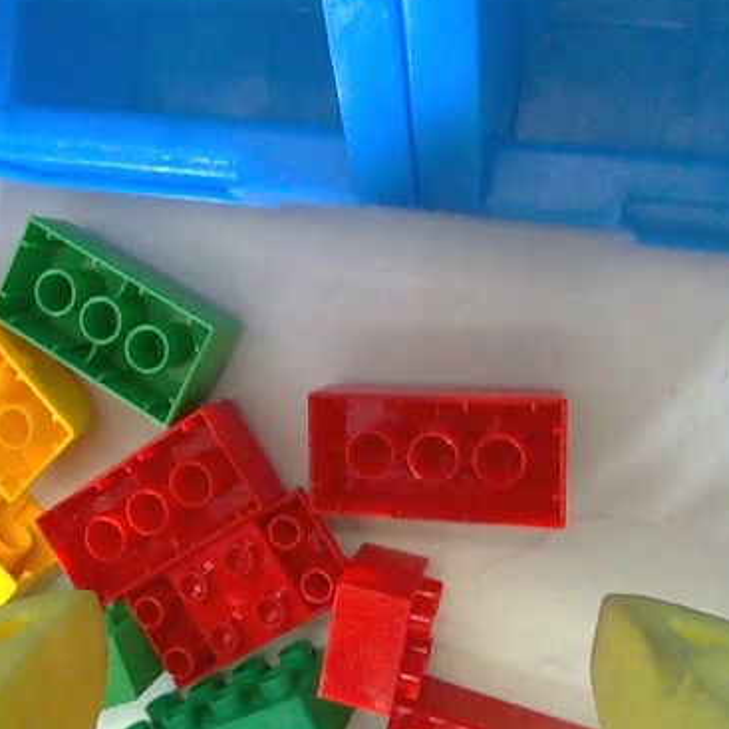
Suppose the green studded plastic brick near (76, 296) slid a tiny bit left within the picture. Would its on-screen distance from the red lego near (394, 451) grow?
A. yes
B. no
A. yes

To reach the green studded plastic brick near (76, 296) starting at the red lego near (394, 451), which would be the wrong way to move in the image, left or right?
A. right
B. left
A. right

